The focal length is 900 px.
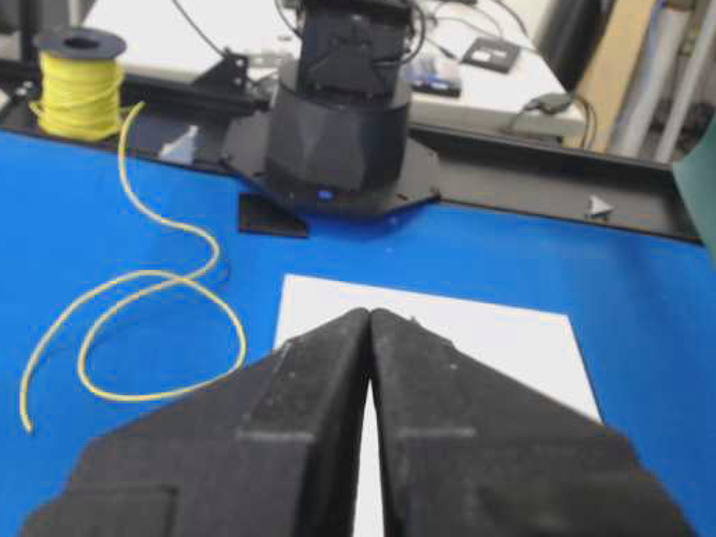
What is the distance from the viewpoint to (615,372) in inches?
25.41

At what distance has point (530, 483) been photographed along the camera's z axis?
0.244 ft

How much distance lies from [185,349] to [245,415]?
51.0 centimetres

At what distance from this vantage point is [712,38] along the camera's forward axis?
8.198ft

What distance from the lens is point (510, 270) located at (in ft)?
2.448

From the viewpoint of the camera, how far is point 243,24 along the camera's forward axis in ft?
3.940

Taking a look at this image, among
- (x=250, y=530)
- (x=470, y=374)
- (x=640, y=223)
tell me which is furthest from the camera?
(x=640, y=223)

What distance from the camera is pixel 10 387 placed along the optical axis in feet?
1.743

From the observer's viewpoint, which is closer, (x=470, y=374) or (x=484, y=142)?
(x=470, y=374)

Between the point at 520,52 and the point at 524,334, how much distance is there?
29.95 inches

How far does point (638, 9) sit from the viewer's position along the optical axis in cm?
225.6

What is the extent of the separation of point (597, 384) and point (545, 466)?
0.576 m

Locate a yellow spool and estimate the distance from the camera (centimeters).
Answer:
[79,79], 79.0 centimeters

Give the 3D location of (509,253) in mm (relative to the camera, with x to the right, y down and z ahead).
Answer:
(129, -12, 770)

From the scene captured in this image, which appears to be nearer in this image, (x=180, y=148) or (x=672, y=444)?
(x=672, y=444)

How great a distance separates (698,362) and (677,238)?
0.688 feet

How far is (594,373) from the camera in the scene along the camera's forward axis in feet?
2.097

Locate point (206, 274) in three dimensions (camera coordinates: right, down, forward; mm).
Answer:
(-111, 5, 662)
